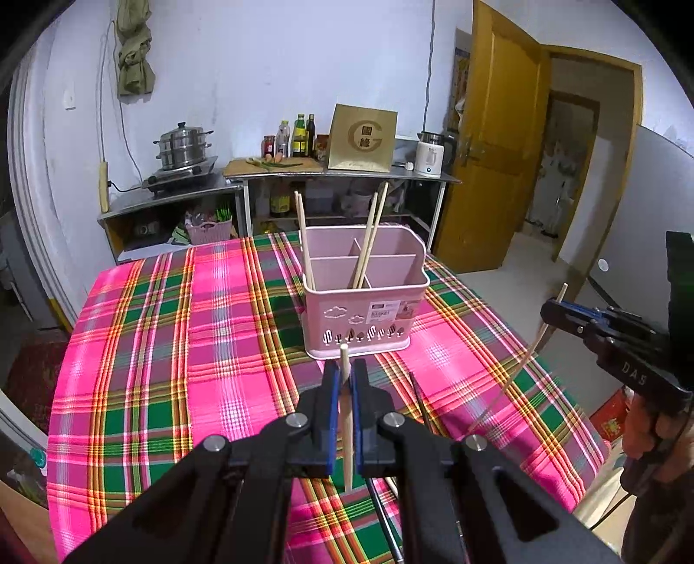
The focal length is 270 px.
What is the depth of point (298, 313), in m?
0.40
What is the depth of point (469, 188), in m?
1.40
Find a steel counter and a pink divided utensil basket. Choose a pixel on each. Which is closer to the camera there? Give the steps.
Steel counter: pixel (347, 173), depth ≈ 108.5 cm
Pink divided utensil basket: pixel (361, 303), depth ≈ 29.6 cm
Depths: 29.6 < 108.5
Closer: pink divided utensil basket
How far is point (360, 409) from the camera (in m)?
0.08
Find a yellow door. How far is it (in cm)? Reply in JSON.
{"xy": [489, 143], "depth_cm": 123.3}
